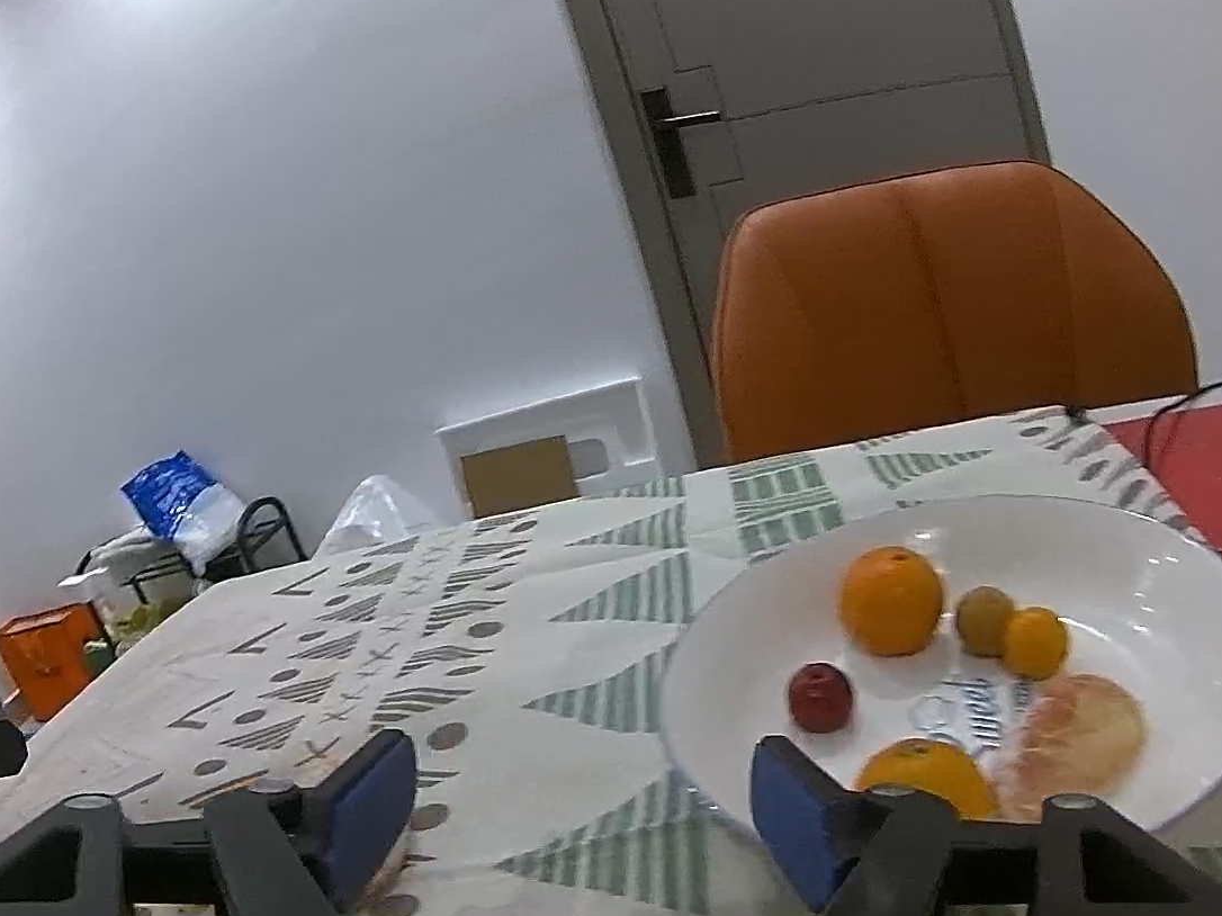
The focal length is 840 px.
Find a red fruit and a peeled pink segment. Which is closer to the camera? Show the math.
Red fruit: pixel (819, 696), depth ≈ 27.5 cm
Peeled pink segment: pixel (1085, 738), depth ≈ 21.1 cm
Compare the depths: 21.1 < 27.5
Closer: peeled pink segment
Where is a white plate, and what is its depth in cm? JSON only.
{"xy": [1197, 592], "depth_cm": 23.2}
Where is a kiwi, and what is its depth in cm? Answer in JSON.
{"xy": [984, 619], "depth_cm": 27.9}
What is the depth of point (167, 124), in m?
1.65
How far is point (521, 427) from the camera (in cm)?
180.5
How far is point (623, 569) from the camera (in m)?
0.45
